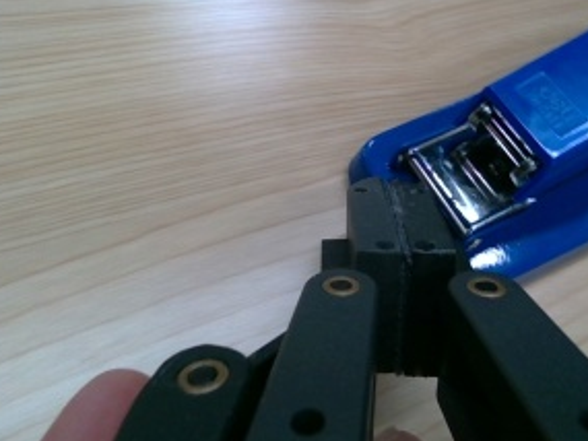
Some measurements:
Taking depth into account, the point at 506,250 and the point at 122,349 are 90mm apart.
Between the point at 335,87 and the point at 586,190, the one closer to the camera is the point at 586,190.
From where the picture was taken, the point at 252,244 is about 110mm away.
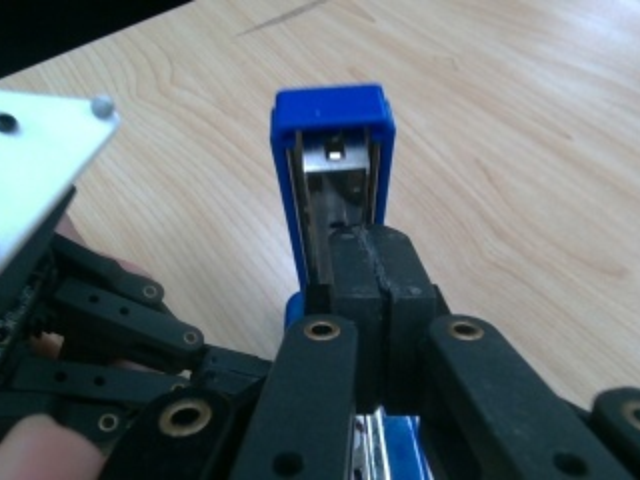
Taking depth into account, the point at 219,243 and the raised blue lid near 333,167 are 150mm apart.
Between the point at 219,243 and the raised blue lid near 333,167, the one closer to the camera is the raised blue lid near 333,167.
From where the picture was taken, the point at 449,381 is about 62mm away.
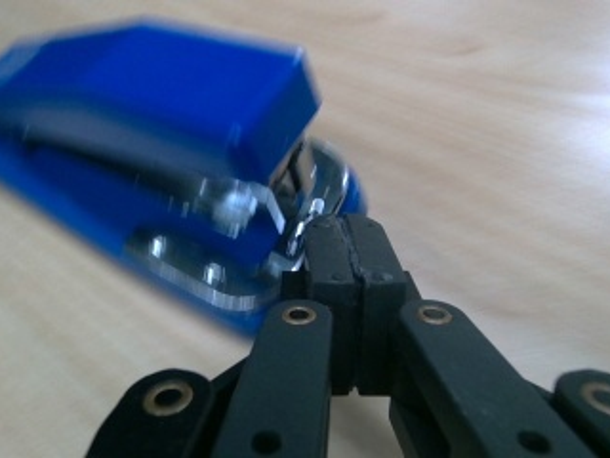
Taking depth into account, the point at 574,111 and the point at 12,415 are 188mm apart.
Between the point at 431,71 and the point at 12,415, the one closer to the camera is the point at 12,415.
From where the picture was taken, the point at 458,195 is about 124mm away.
